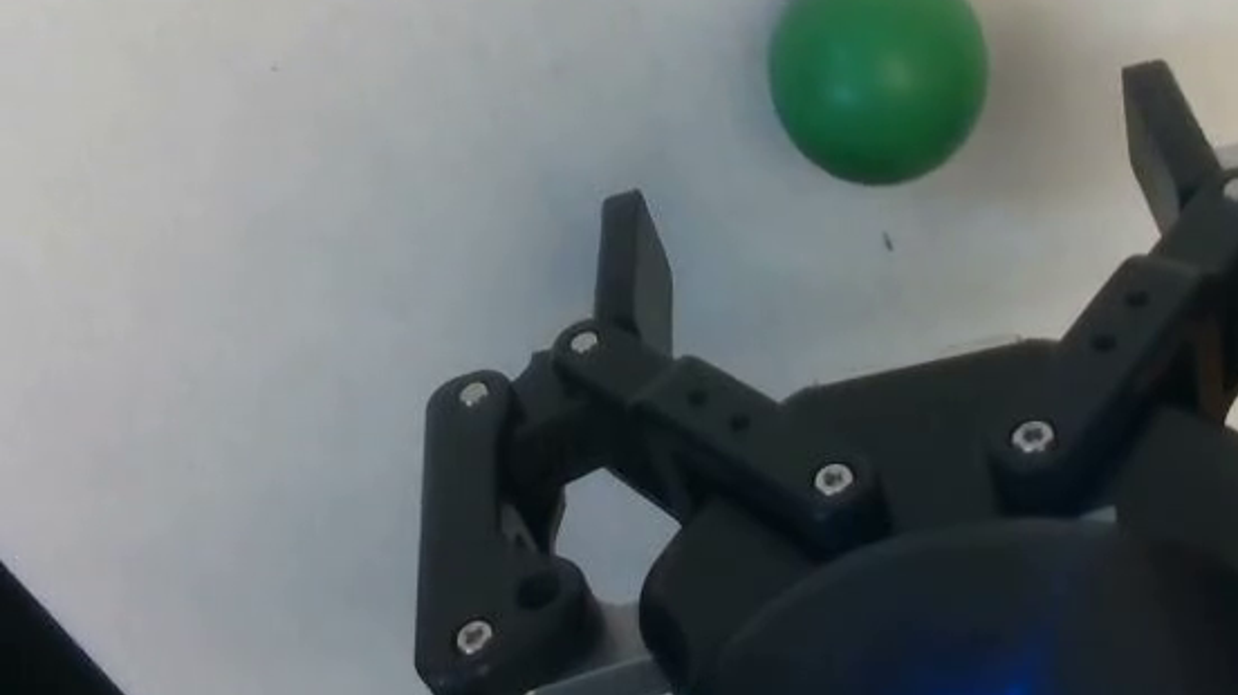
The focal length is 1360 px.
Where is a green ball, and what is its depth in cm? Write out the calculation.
Location: (880, 50)
Edges: (770, 68), (987, 68)
Size in the image = 987 − 770 = 217 px
True size ≈ 4.1 cm
Depth = focal length × true size ÷ size in the image = 1360 × 4.1 ÷ 217 = 25.7 cm
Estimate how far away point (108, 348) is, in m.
0.364
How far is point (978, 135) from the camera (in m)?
0.301
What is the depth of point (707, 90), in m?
0.299
